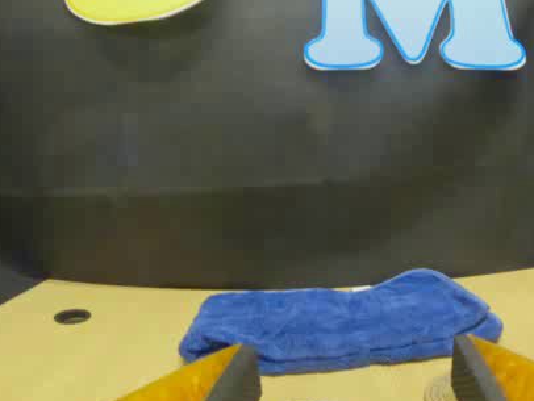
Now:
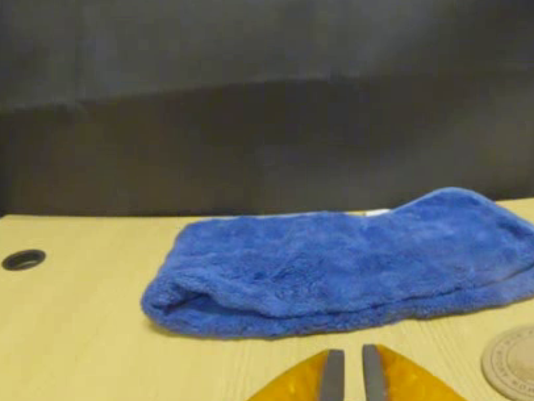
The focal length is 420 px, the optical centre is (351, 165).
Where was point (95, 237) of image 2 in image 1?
[133, 302]
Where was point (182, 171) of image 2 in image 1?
[205, 252]
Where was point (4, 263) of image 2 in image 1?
[55, 318]
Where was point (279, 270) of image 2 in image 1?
[280, 329]
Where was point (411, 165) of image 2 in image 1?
[392, 247]
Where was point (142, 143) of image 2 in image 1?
[172, 229]
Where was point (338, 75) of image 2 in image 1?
[330, 177]
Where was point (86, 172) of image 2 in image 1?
[124, 249]
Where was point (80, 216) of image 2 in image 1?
[118, 284]
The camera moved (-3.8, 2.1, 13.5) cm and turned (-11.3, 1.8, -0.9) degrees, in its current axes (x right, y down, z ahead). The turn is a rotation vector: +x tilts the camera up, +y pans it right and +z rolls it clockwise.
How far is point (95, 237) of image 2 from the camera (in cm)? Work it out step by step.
Match in image 1: (133, 302)
Lens distortion: too large to triangulate
Estimated depth ≈ 47.1 cm
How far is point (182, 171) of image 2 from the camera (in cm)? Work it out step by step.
Match in image 1: (205, 252)
Lens distortion: too large to triangulate
Estimated depth ≈ 53.6 cm
